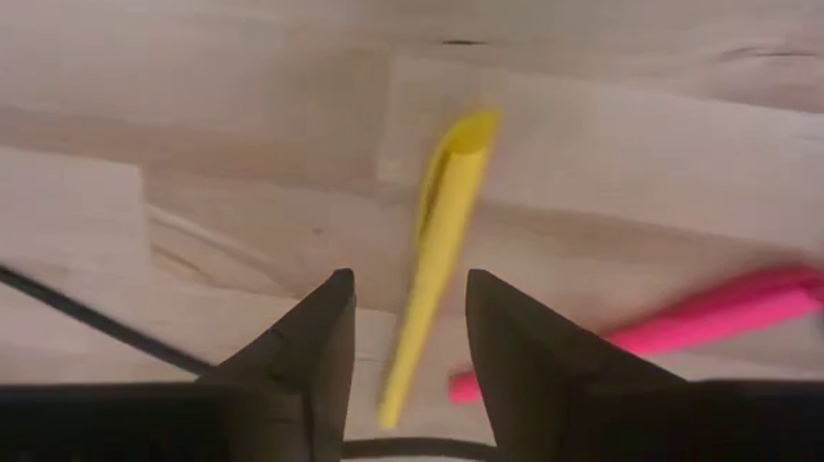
Of the two ends of the x-interval covering the pink marker located at (712, 313) and the yellow marker located at (438, 250), which, right or left, is set by the yellow marker located at (438, 250)?
=> Left
To push the yellow marker located at (438, 250) toward the pink marker located at (712, 313), which side of the yellow marker located at (438, 250) does my hand go on, right or left, from the camera's view?
=> Left
